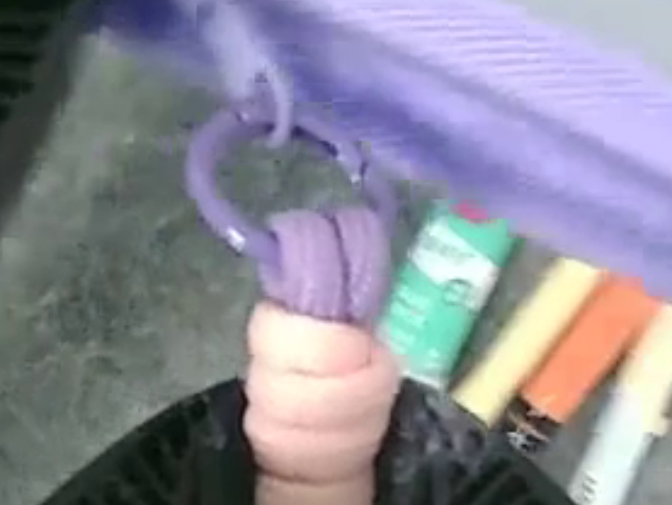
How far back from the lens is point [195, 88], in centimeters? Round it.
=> 26 cm.
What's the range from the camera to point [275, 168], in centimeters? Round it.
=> 26 cm.
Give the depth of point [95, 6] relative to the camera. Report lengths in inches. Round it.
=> 6 in.
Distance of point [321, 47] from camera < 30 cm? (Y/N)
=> Y.
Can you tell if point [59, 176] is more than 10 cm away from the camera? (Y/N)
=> Y.
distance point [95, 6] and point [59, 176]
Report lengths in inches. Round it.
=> 5 in.
